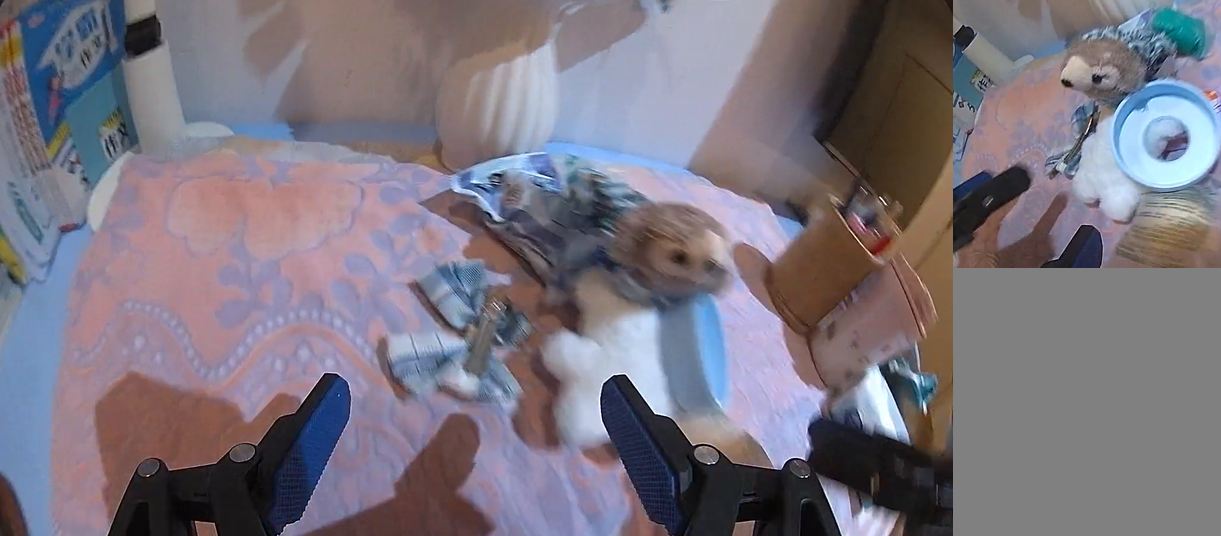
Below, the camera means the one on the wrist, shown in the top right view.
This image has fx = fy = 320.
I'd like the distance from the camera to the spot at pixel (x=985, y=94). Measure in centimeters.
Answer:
It's roughly 52.7 centimeters from the lens.
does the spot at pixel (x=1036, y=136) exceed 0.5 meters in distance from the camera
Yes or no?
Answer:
no
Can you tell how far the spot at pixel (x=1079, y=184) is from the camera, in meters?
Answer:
Around 0.231 meters.
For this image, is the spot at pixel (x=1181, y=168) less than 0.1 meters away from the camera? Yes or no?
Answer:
no
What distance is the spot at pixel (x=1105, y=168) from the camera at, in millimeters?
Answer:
The depth is 210 millimeters.
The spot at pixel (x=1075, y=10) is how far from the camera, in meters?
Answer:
The depth is 0.476 meters.
